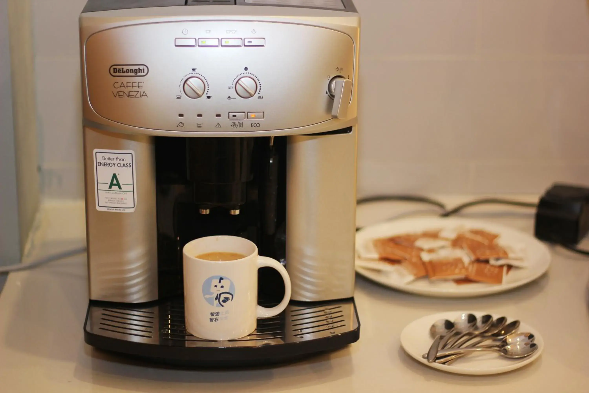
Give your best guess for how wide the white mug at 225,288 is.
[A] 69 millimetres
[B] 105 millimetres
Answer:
B
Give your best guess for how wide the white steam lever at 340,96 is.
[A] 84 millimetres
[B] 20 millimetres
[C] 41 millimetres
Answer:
B
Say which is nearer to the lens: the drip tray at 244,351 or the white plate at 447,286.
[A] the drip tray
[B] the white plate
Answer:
A
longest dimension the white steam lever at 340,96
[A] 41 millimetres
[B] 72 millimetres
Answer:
A
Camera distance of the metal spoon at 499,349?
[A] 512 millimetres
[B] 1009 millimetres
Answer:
B
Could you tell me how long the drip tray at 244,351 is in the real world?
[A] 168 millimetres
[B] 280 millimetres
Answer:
B
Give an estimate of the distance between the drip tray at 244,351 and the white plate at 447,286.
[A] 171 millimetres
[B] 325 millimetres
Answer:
B
